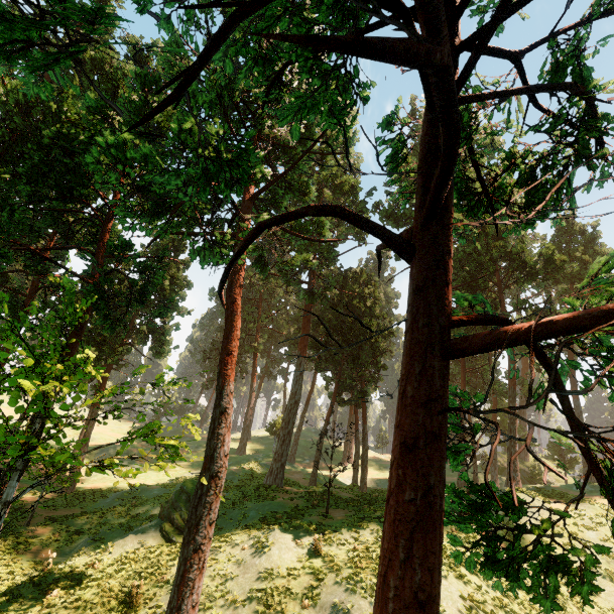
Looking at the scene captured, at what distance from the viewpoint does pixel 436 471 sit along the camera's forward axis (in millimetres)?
2574

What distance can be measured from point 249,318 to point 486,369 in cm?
3271

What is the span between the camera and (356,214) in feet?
10.9

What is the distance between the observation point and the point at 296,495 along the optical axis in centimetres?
2310

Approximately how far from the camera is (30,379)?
831 cm

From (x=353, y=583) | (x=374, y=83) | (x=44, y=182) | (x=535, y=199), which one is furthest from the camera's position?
(x=44, y=182)

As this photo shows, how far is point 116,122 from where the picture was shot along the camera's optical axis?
19.8m

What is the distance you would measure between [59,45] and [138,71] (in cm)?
1738

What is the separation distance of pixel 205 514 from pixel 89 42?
12405 mm

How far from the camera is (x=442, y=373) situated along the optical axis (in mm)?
2831

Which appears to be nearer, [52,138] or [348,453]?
[52,138]

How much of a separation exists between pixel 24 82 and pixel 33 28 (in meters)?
1.18

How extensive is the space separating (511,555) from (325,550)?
48.5ft

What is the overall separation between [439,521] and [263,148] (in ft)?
66.1

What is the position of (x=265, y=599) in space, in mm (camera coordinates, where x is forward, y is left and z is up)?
(12214, 1569, -11149)

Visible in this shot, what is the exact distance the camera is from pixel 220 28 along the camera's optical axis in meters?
2.70

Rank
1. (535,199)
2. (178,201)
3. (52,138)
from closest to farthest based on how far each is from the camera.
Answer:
(535,199)
(178,201)
(52,138)

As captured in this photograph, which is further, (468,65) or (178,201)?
(178,201)

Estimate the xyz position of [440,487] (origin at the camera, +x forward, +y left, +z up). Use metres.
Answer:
(2.56, -1.07, -1.45)

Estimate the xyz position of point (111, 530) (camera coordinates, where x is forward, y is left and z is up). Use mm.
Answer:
(19466, 11821, -13547)

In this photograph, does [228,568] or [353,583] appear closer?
[353,583]

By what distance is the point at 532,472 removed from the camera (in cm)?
4226

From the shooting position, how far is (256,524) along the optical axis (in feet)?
59.3
